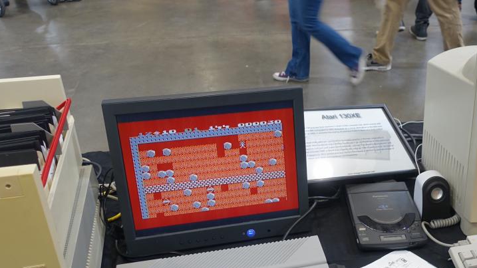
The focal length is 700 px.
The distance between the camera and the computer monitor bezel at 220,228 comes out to 3.9 ft.
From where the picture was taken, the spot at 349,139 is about 4.8 ft away.
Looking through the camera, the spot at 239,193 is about 3.9 ft away.
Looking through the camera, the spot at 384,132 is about 5.0 ft away.
